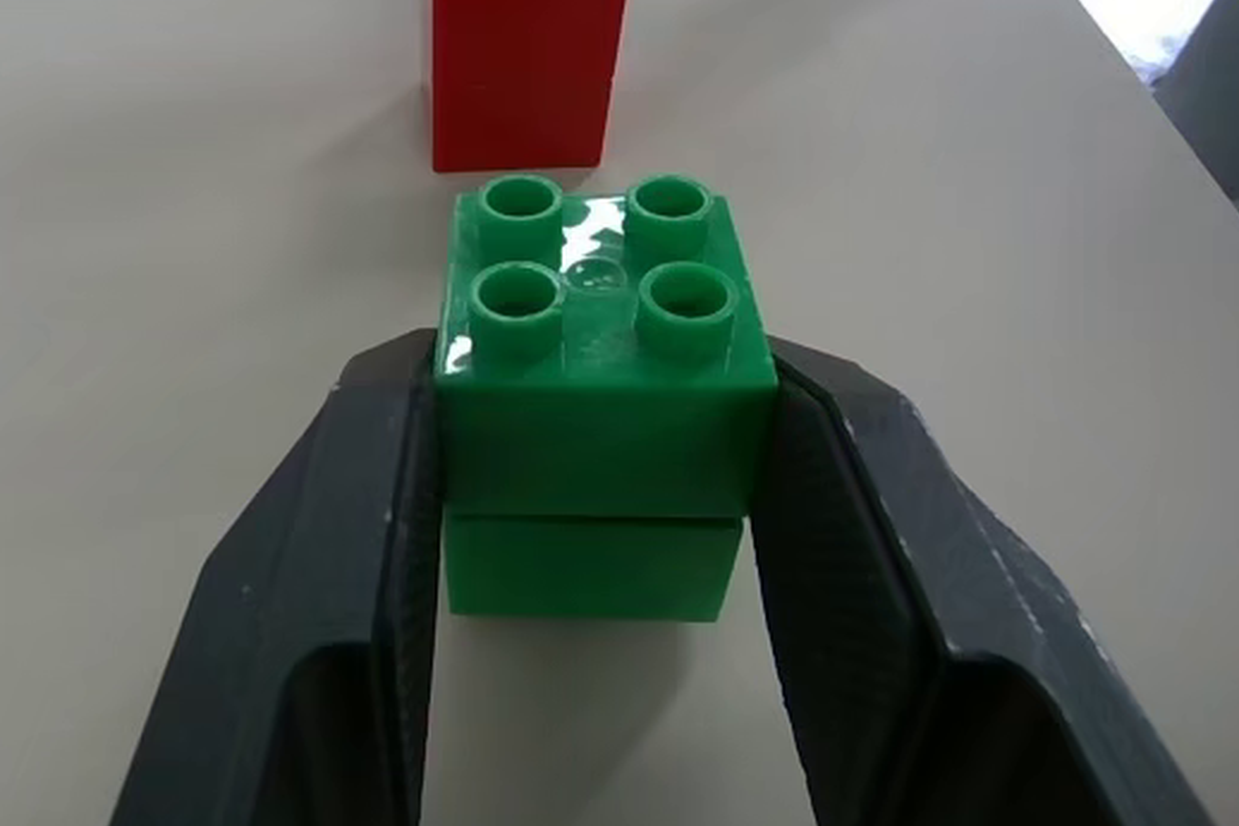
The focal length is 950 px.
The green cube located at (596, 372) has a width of 3.1 cm.
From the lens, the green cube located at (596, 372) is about 8.6 cm away.
